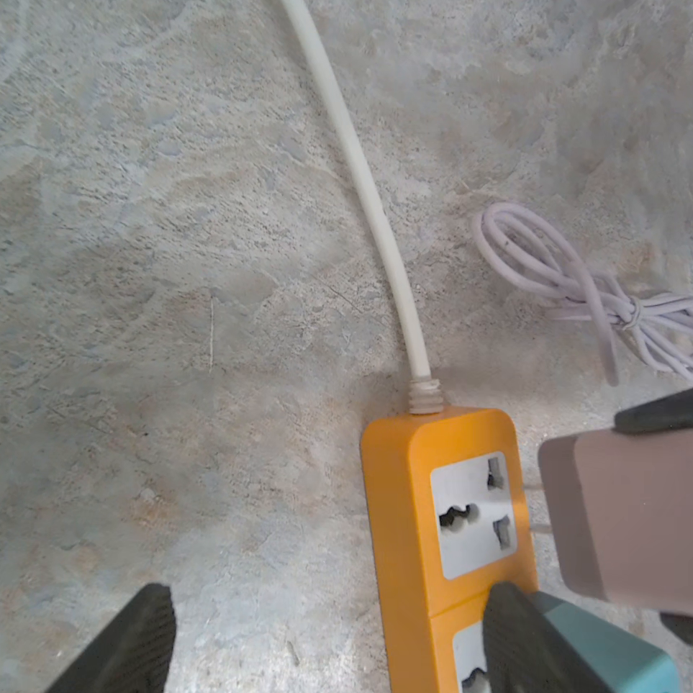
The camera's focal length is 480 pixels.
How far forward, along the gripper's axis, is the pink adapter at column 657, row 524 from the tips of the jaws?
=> Approximately 3.3 centimeters
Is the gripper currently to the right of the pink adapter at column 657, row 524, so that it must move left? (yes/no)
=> No
